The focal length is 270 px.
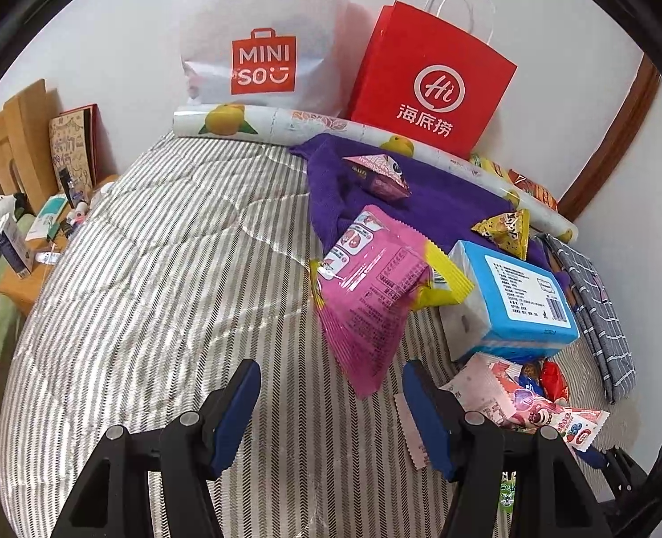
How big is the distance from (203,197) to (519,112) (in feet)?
2.117

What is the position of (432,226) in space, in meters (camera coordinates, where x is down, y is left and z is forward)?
(-0.054, -0.124, 0.318)

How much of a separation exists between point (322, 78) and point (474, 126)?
0.263 m

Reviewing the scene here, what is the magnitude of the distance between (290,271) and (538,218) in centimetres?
53.2

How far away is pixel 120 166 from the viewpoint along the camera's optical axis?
50.1 centimetres

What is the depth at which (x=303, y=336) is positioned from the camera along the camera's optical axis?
0.600 ft

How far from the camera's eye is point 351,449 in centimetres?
13.7

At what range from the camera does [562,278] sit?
0.921 feet

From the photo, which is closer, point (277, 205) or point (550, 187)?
point (277, 205)

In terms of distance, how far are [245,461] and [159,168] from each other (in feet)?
1.067

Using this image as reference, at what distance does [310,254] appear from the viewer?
23.7 cm

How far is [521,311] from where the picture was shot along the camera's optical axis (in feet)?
0.573

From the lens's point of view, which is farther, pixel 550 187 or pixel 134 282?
pixel 550 187

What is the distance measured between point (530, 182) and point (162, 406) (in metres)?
0.773

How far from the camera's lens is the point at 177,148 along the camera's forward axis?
0.310m

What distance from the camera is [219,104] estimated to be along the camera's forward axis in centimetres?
31.3

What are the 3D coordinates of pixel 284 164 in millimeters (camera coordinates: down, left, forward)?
(-138, 60, 337)

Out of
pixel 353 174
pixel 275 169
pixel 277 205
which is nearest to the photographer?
pixel 277 205

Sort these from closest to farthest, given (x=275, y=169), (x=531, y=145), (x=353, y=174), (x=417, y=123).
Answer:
1. (x=353, y=174)
2. (x=275, y=169)
3. (x=417, y=123)
4. (x=531, y=145)

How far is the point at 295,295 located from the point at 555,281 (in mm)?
279

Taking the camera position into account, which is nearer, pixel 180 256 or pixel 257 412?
pixel 257 412

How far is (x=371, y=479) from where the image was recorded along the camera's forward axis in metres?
0.126

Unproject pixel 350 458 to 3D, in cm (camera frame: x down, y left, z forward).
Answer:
(11.1, -1.2, 13.3)
